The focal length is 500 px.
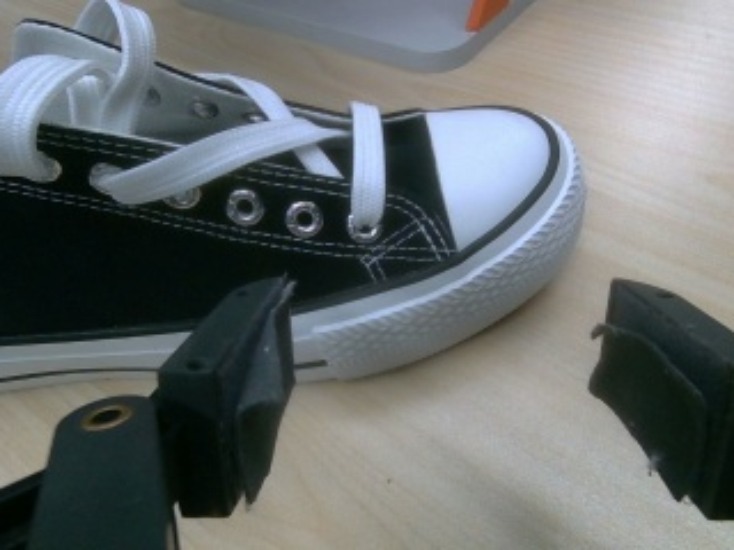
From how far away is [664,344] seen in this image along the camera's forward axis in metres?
0.08

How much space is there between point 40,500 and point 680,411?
8.4 cm

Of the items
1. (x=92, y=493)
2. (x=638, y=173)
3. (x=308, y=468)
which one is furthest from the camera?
(x=638, y=173)

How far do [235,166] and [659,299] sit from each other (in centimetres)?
10.3

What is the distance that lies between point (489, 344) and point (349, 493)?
0.07 m

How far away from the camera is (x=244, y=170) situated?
0.14 metres

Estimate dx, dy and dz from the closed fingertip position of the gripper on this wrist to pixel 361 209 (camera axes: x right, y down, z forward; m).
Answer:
(-0.018, -0.027, 0.028)

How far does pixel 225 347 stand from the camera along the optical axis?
0.242 ft

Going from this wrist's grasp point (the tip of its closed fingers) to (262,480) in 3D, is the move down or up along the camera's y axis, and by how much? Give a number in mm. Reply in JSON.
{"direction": "down", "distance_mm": 25}

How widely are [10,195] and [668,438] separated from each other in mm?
157

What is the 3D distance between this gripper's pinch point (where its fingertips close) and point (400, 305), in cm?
3.4

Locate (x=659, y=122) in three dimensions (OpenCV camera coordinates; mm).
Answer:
(135, -70, 220)

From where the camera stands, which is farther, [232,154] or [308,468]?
[308,468]

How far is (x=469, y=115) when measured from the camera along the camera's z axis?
16.6 centimetres

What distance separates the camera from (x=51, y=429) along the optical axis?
0.17 metres

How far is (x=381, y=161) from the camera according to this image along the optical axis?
142 mm

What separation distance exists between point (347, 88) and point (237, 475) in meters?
0.24

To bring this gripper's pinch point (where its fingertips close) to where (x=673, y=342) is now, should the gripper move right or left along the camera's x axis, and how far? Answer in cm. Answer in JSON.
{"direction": "right", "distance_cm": 3.2}

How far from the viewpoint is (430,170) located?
149 mm

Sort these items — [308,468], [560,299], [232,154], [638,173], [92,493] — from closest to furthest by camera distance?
[92,493], [232,154], [308,468], [560,299], [638,173]

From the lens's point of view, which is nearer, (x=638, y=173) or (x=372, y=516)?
(x=372, y=516)

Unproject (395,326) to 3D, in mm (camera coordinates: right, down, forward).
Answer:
(9, 15, 147)

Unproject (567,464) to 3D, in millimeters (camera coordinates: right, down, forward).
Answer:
(58, 55, 140)

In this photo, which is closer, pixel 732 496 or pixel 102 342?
pixel 732 496

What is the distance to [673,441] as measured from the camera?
7.5 centimetres

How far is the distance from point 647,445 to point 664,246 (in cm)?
12.3

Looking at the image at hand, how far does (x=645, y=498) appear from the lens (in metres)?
0.13
